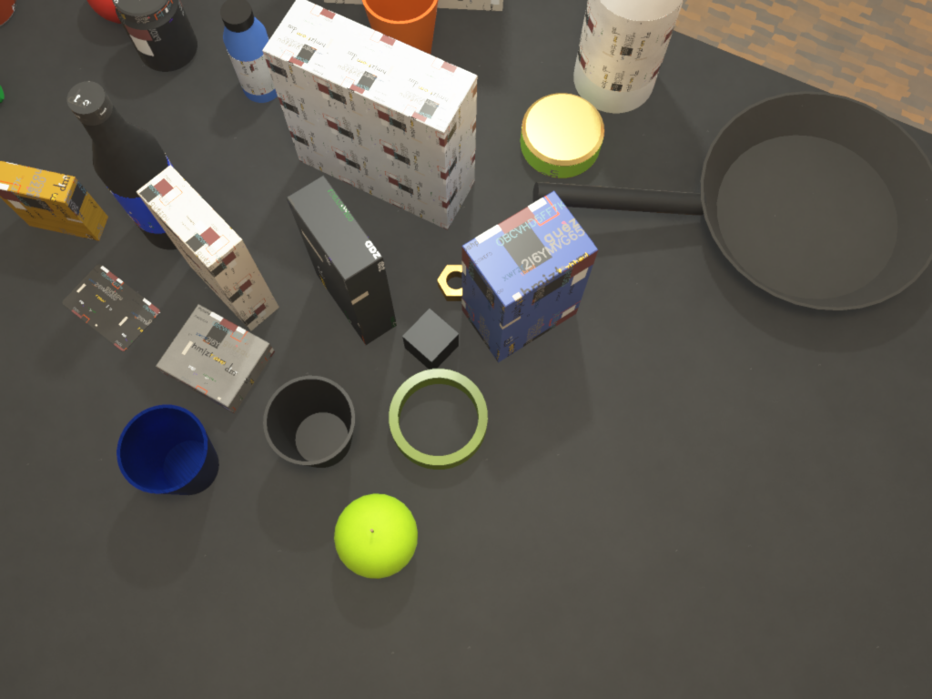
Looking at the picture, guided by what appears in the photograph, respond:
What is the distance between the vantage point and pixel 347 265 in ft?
2.48

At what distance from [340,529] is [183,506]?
0.17 meters

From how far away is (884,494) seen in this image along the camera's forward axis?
34.39 inches

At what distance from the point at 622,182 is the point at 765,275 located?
6.90 inches

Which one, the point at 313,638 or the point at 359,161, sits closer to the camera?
the point at 313,638

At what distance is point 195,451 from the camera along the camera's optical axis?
879 millimetres

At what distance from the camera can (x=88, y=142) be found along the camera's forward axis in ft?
3.23

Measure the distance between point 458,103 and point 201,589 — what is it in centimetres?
49.1

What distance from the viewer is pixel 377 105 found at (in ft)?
2.57

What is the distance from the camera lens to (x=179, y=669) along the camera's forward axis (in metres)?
0.82

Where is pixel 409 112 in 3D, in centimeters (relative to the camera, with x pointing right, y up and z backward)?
(-4.8, 19.9, -77.6)

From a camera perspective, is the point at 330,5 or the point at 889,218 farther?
the point at 330,5

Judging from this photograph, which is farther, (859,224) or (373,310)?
(859,224)

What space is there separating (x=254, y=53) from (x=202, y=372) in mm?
321

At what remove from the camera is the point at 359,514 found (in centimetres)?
80.2

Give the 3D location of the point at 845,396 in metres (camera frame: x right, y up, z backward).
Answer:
(0.370, -0.046, -0.902)

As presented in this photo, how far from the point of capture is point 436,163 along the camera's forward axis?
82.9 centimetres
